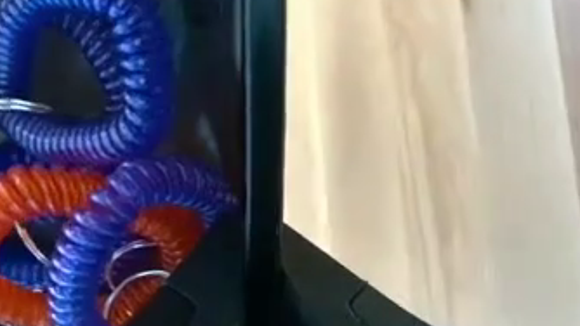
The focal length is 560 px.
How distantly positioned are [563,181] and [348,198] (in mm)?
117

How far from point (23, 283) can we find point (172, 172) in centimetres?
4.8

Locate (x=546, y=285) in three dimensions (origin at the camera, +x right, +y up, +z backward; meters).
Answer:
(0.132, -0.064, -0.321)

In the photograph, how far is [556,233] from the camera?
0.321 meters

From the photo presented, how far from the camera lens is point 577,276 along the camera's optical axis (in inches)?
12.41

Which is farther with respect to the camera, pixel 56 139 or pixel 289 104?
pixel 289 104

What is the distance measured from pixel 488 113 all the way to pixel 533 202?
0.176ft

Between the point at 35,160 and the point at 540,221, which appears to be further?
the point at 540,221

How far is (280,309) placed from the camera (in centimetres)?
8.2

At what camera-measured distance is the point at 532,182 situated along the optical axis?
327mm

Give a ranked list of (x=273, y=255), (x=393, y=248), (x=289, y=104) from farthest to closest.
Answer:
(x=289, y=104)
(x=393, y=248)
(x=273, y=255)

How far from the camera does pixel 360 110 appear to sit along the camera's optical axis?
0.371 metres

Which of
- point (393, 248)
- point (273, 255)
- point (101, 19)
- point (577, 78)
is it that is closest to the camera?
point (273, 255)

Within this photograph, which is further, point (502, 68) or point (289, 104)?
point (289, 104)

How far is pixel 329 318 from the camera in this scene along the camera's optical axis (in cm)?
6.9

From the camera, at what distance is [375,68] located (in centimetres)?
37.0

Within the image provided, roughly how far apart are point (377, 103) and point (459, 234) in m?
0.093

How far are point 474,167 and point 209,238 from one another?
273mm

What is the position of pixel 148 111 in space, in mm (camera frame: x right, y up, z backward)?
(-29, 11, -113)

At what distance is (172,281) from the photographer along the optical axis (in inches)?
2.98

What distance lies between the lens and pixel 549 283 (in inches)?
12.60

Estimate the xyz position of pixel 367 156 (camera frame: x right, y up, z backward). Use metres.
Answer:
(0.047, 0.004, -0.367)

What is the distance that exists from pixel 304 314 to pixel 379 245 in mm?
294
